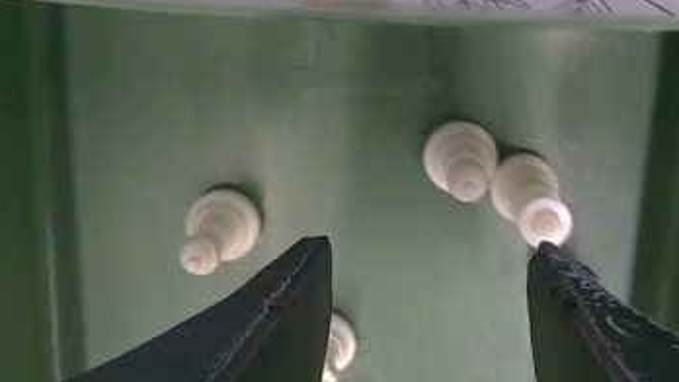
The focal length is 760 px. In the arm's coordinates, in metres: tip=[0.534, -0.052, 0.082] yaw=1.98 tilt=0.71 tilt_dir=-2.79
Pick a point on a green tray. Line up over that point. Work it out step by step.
Green tray: at (57, 121)
Going straight down, the gripper lands at: (417, 190)
Error right in the picture ≈ -0.098 m
Error up in the picture ≈ 0.018 m
Picture right, in the arm's axes = (cos(yaw), sin(yaw)) = (cos(1.98), sin(1.98)) = (-0.398, 0.917)
Picture up, in the arm's axes = (-sin(yaw), cos(yaw)) = (-0.917, -0.398)
Move = error right × picture right + error up × picture up = -0.098 × (-0.398, 0.917) + 0.018 × (-0.917, -0.398) = (0.022, -0.097) m
Goal = tip + move = (0.534, -0.052) + (0.022, -0.097) = (0.556, -0.149) m
Length of the move = √(0.022² + (-0.097)²) = 0.099 m
Lined up before moving (within 0.02 m)? 0.099 ≥ 0.02, so no
